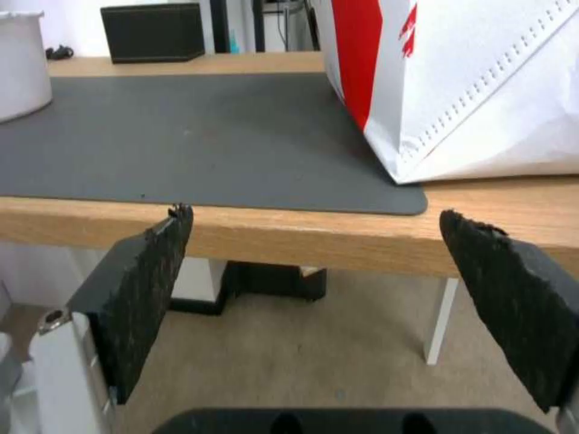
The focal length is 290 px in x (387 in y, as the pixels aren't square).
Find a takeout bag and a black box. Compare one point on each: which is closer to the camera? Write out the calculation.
Takeout bag: pixel (457, 89), depth ~ 19.5 cm
Black box: pixel (151, 32), depth ~ 70.1 cm
Depths: 19.5 < 70.1
Closer: takeout bag
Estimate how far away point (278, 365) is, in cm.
104.7
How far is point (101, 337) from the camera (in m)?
0.073
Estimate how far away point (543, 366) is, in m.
0.078
